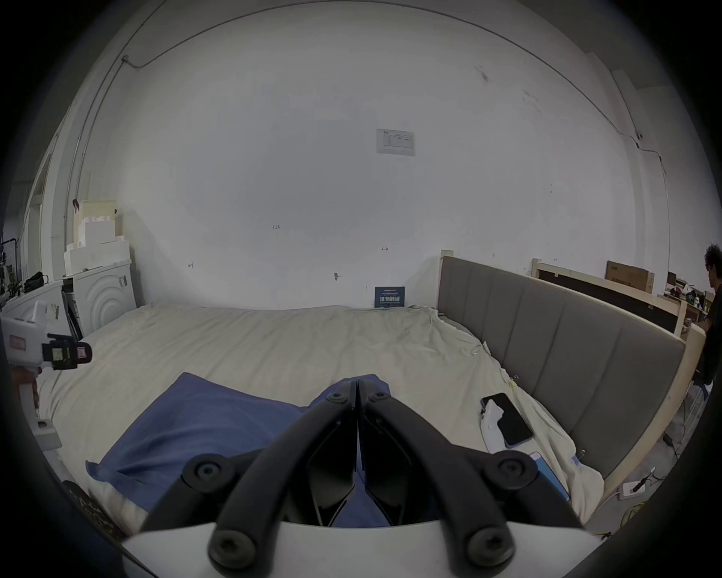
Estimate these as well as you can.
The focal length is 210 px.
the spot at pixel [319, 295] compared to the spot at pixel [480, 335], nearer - The spot at pixel [480, 335]
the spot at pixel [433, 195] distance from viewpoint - 1107mm
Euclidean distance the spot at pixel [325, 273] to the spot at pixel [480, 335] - 840mm
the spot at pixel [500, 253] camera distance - 1211mm
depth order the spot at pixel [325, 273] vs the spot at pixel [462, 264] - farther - The spot at pixel [325, 273]
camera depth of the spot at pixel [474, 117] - 974mm
